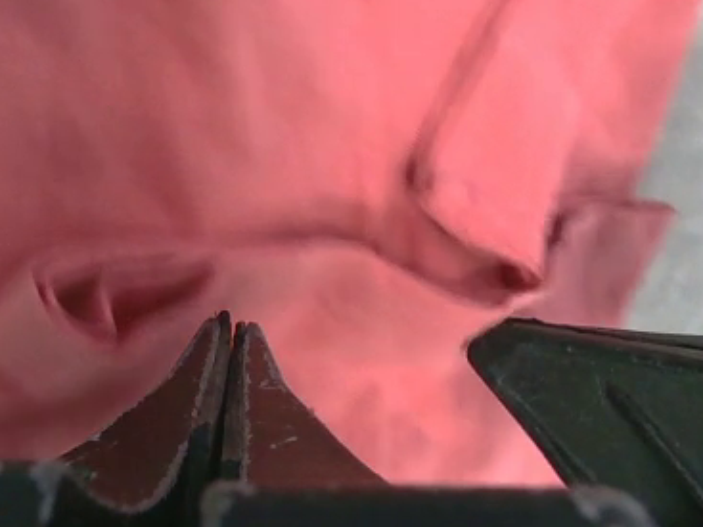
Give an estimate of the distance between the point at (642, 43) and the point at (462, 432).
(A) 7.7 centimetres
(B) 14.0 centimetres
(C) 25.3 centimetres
B
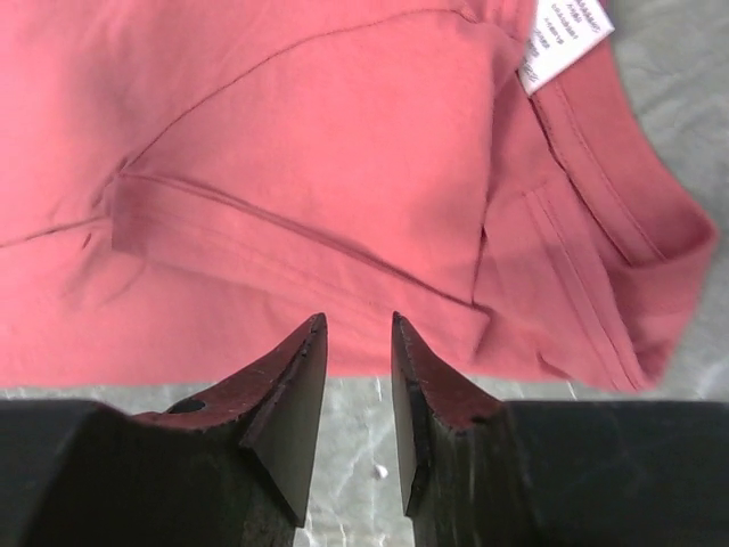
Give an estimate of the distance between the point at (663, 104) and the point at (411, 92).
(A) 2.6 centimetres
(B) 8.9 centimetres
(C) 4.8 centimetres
B
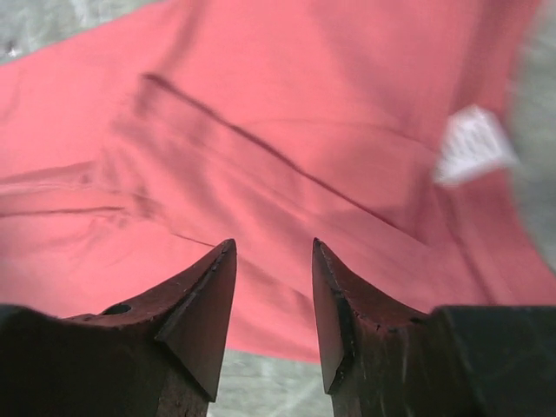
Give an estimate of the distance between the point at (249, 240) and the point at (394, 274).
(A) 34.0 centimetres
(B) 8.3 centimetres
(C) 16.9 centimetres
B
